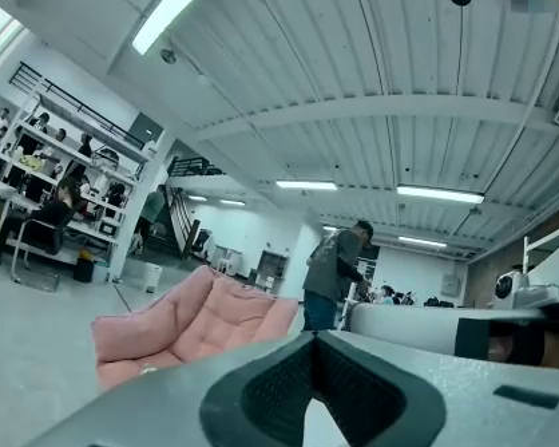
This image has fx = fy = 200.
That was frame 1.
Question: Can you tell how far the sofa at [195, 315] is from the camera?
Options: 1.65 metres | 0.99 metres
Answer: 0.99 metres

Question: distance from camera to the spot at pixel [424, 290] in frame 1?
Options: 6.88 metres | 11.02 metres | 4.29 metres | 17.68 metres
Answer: 4.29 metres

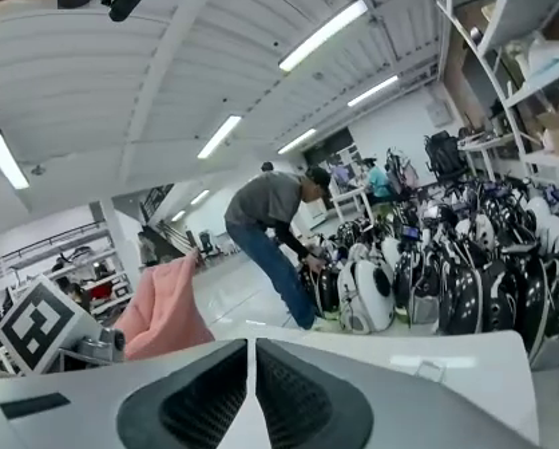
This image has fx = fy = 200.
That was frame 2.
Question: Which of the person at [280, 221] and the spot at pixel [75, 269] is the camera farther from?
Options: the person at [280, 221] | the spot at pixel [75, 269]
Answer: the spot at pixel [75, 269]

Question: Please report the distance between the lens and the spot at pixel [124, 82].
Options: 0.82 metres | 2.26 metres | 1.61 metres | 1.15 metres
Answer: 1.61 metres

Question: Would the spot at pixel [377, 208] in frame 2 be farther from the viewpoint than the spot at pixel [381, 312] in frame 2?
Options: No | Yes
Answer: Yes

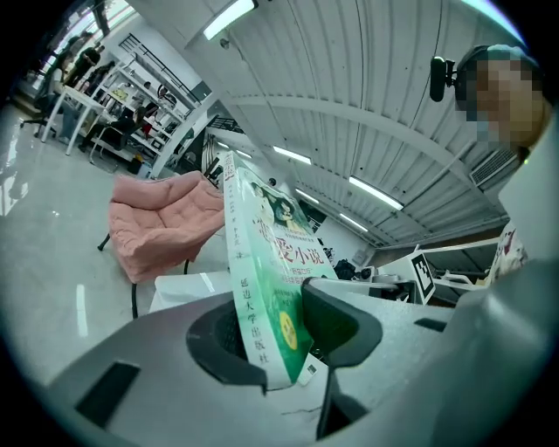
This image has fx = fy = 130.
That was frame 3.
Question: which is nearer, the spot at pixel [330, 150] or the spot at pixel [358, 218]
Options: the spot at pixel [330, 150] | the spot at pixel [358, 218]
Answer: the spot at pixel [330, 150]

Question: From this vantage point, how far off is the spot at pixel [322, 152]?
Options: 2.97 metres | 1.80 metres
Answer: 2.97 metres

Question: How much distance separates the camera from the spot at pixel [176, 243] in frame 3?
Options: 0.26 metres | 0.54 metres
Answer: 0.54 metres

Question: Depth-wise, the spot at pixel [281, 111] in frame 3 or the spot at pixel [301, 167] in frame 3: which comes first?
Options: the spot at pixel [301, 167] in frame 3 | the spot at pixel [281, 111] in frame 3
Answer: the spot at pixel [281, 111] in frame 3

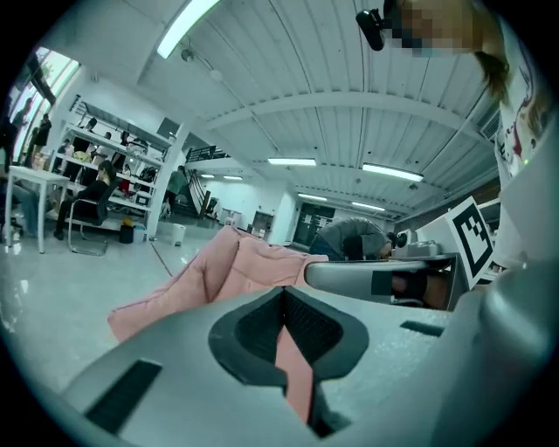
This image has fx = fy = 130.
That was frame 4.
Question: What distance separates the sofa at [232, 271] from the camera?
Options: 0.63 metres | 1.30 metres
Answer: 0.63 metres

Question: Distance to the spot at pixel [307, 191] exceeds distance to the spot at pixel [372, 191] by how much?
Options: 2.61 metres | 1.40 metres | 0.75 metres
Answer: 1.40 metres

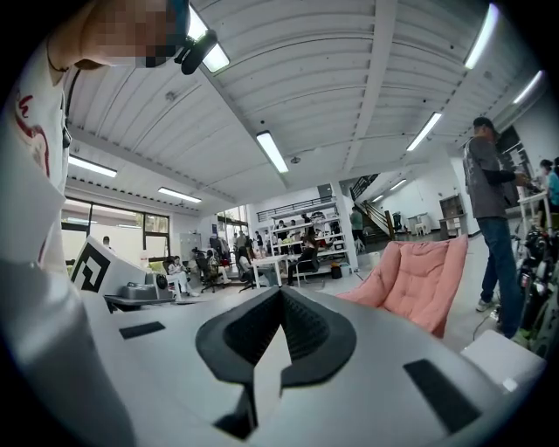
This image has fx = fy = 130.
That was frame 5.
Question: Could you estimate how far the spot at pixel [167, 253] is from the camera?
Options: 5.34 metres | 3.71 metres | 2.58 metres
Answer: 3.71 metres

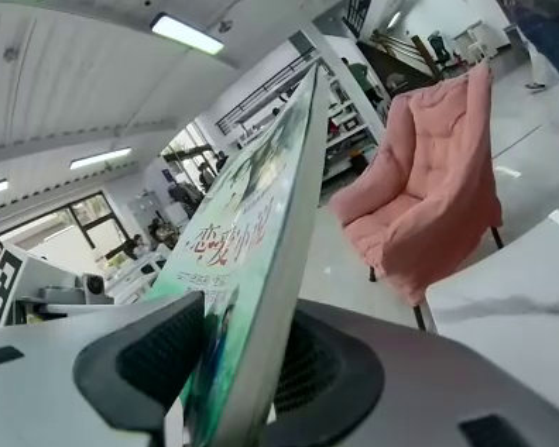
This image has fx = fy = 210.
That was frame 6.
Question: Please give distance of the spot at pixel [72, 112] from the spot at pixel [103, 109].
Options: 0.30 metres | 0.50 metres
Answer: 0.50 metres

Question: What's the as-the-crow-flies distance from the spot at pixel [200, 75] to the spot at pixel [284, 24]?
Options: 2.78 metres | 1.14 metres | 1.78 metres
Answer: 1.78 metres

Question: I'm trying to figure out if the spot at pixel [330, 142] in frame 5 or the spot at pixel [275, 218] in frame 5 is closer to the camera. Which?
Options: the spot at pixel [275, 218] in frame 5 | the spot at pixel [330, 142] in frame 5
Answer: the spot at pixel [330, 142] in frame 5

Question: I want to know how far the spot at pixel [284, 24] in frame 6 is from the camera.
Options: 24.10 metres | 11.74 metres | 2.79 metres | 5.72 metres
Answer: 2.79 metres

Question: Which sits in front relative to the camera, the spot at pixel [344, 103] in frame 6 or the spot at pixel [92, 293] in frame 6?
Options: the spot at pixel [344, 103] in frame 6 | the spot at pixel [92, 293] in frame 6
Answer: the spot at pixel [92, 293] in frame 6

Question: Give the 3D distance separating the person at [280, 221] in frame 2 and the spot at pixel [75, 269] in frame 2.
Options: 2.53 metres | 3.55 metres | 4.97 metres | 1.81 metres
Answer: 3.55 metres

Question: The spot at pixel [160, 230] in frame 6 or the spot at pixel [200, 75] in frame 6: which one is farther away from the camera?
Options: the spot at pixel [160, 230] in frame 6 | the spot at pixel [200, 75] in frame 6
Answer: the spot at pixel [160, 230] in frame 6

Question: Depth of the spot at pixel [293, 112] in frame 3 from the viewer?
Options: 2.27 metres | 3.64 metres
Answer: 2.27 metres

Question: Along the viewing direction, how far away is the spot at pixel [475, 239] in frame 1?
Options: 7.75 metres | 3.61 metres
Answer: 3.61 metres

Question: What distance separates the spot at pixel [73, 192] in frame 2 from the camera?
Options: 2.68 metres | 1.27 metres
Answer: 2.68 metres

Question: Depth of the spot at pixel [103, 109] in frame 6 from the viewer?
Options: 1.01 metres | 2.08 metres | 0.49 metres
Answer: 2.08 metres

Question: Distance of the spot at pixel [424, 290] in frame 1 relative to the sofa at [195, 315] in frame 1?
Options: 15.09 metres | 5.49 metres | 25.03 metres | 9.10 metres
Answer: 5.49 metres

